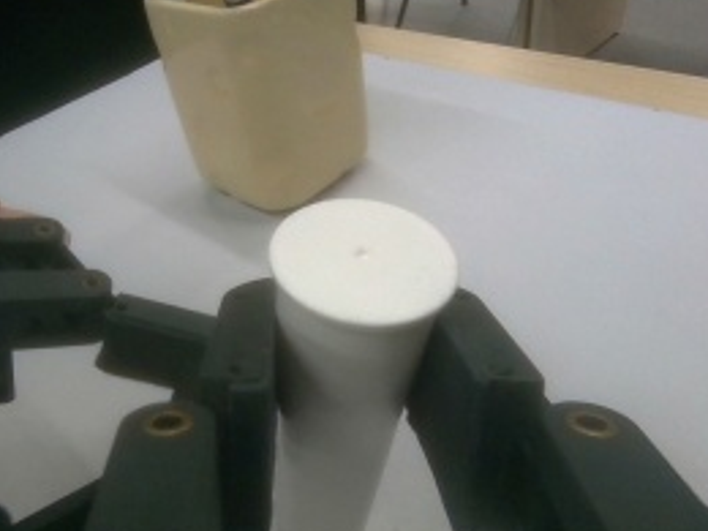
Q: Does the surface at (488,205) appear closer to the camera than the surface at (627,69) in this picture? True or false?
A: true
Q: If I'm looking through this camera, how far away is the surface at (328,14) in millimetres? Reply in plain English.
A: Measured from the camera, the surface at (328,14) is 278 millimetres away.
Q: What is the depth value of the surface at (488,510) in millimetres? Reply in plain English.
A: Measured from the camera, the surface at (488,510) is 77 millimetres away.
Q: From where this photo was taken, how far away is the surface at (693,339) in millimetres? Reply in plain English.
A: From the viewpoint of this photo, the surface at (693,339) is 235 millimetres away.
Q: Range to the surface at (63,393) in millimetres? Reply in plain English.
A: From where the picture was taken, the surface at (63,393) is about 239 millimetres away.
